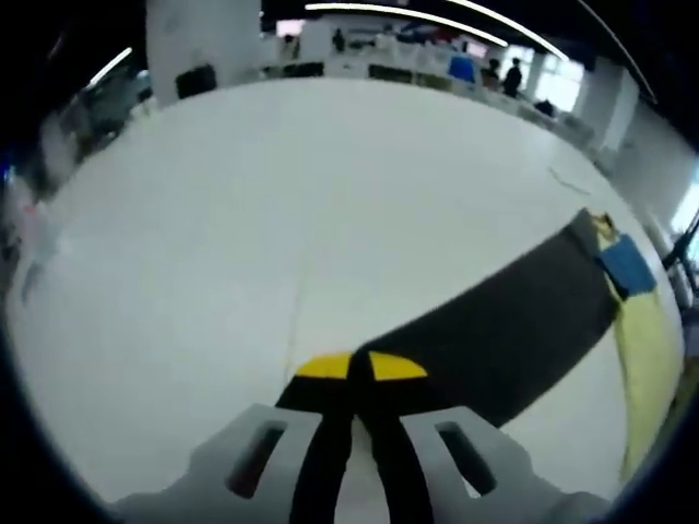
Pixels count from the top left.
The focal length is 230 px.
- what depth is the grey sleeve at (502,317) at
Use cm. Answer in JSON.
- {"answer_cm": 13.4}
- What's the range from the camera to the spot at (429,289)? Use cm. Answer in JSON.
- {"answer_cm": 14.9}
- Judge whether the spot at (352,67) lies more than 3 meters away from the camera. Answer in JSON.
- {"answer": false}
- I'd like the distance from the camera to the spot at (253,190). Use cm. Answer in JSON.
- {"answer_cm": 20.2}
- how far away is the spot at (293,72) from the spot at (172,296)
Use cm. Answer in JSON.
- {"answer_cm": 297.7}
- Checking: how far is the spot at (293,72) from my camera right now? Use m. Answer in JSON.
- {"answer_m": 2.033}
